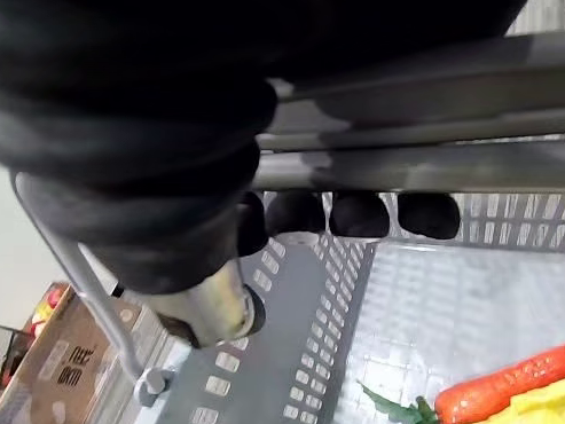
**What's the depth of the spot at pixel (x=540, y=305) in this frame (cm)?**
29.1 cm or so.

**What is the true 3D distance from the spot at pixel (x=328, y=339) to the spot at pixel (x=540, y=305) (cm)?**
It comes to 19.0 cm.

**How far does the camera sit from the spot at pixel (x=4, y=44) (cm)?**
Close to 4.0 cm.

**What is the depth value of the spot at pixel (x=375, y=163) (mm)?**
About 83 mm from the camera.

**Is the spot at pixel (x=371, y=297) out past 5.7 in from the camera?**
Yes.

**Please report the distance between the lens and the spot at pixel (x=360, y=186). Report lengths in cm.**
Roughly 8.8 cm from the viewpoint.

